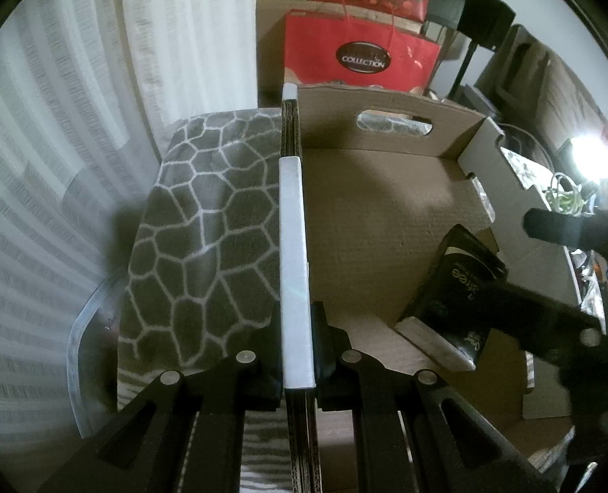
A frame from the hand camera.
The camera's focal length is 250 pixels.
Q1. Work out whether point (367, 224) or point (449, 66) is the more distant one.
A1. Looks like point (449, 66).

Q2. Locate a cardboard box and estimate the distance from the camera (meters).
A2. (379, 213), 0.164 m

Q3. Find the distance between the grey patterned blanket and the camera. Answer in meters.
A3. Somewhere near 0.153 m.

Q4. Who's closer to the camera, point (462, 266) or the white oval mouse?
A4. No white oval mouse in view, so I can't say.

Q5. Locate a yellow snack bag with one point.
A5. I can't see the yellow snack bag here.

